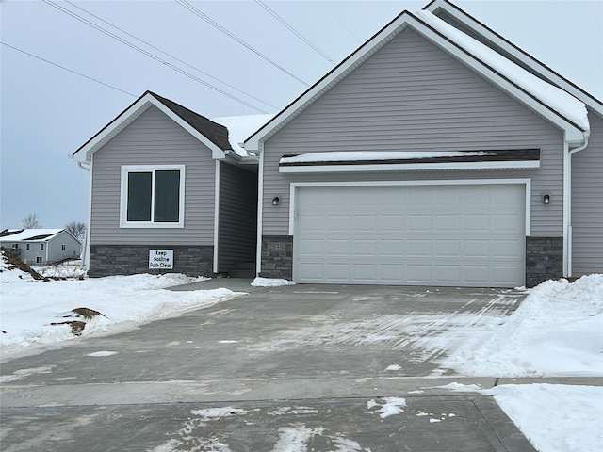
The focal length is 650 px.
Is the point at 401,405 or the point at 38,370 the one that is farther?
the point at 38,370

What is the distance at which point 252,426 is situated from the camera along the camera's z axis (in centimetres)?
483

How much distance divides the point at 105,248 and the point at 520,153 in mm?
11416

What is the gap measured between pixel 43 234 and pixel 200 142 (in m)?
54.4

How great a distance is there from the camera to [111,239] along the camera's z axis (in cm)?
1841

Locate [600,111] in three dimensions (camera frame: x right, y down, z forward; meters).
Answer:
(7.13, -2.73, 15.45)

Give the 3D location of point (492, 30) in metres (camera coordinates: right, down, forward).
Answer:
(5.12, -5.25, 17.41)

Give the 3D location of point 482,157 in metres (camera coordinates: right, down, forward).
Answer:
(4.06, -1.53, 14.51)

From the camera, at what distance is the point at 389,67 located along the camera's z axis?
1570cm

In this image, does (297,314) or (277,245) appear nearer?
(297,314)

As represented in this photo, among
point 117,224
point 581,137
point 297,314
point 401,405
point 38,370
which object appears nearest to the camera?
point 401,405

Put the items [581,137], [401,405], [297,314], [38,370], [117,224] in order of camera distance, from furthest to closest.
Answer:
1. [117,224]
2. [581,137]
3. [297,314]
4. [38,370]
5. [401,405]

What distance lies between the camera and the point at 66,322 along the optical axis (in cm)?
912

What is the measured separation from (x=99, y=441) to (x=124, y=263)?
14.0 meters

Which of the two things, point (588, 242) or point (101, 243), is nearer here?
point (588, 242)

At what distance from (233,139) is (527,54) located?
8808 millimetres

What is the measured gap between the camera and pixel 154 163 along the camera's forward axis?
18.1m

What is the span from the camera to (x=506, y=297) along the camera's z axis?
12.5 metres

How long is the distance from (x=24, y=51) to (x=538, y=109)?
50.2 ft

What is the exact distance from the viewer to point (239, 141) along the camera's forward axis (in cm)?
2012

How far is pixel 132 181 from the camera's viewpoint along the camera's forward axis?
60.1 feet

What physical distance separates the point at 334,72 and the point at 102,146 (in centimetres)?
717

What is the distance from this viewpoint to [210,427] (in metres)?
4.85
